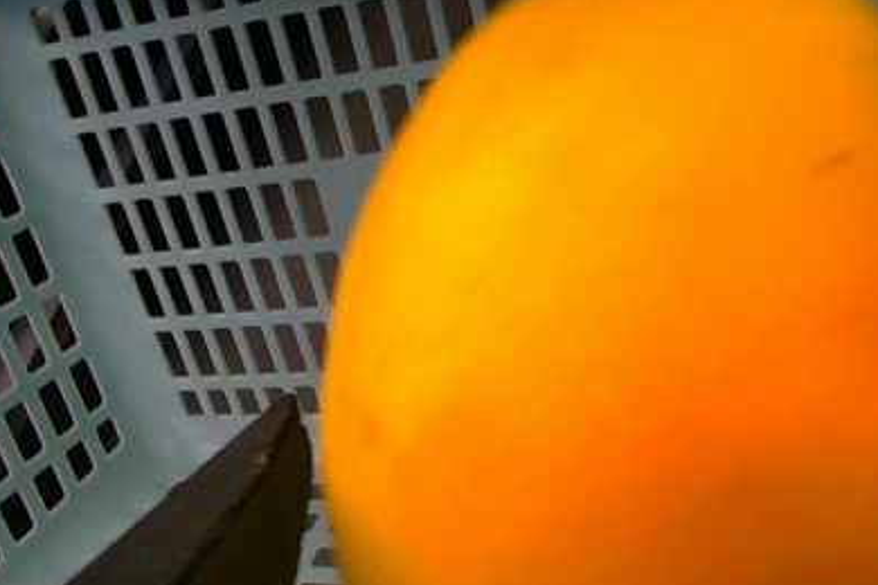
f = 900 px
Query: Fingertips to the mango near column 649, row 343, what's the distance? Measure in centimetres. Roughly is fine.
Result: 3 centimetres
